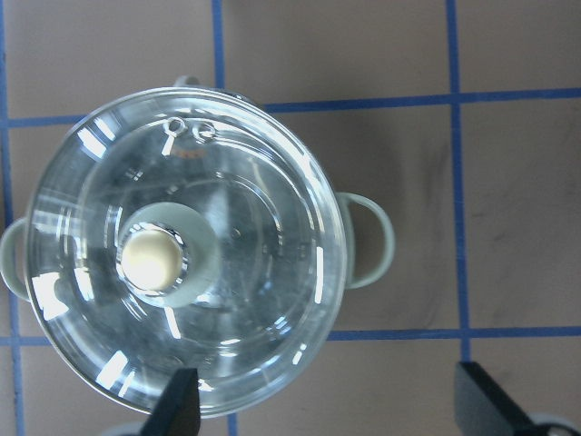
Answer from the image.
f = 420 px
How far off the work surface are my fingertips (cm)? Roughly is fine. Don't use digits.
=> Twenty-nine centimetres.
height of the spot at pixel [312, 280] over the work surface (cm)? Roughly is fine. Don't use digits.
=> Thirteen centimetres.
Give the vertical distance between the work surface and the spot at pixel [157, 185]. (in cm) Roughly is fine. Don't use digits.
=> Ten centimetres.
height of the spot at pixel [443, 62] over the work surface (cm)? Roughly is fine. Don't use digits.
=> Zero centimetres.
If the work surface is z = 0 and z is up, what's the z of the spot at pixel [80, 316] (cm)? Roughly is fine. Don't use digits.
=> Twelve centimetres.
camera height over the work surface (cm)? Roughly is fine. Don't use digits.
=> Forty-four centimetres.
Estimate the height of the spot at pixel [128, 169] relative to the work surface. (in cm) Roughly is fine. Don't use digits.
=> Eleven centimetres.
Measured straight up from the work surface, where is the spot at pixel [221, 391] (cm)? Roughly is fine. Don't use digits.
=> Fourteen centimetres.
